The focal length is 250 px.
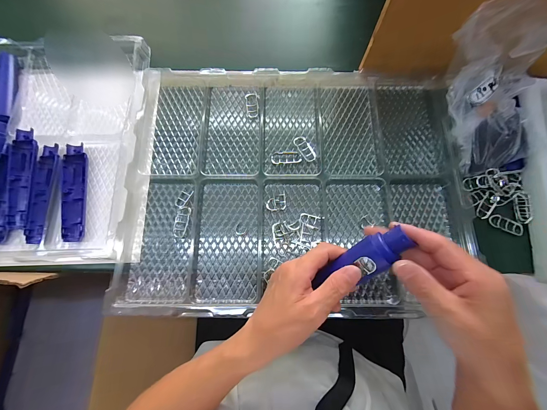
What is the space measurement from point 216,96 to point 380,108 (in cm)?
31.6

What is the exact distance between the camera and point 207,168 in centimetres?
43.4

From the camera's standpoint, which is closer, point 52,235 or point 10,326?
point 52,235

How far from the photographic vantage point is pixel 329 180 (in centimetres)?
43.0

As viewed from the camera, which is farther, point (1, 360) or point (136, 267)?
point (1, 360)

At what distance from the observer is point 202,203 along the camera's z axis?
414 millimetres

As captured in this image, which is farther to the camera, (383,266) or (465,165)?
(465,165)

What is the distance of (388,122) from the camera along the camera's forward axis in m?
0.46

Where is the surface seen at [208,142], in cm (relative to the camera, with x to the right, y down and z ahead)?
(-11.8, -11.5, 45.1)

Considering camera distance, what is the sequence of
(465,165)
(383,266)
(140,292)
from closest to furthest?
(383,266) → (140,292) → (465,165)

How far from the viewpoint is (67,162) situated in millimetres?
424

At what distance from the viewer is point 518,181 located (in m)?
0.42

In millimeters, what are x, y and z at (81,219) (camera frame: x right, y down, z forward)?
(-316, 24, 406)

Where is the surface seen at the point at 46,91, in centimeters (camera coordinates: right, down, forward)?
(-44.2, -22.2, 48.0)

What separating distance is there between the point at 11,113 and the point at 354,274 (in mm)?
653

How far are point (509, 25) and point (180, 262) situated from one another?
2.010ft

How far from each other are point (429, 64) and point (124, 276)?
638 mm

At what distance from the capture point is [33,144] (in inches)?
16.71

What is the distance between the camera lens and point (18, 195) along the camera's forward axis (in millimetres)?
408

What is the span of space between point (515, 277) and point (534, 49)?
48.3 cm

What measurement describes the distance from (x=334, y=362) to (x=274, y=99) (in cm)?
48.2

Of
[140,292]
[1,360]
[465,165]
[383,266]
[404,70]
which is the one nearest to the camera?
[383,266]

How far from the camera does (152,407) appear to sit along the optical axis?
0.954 feet
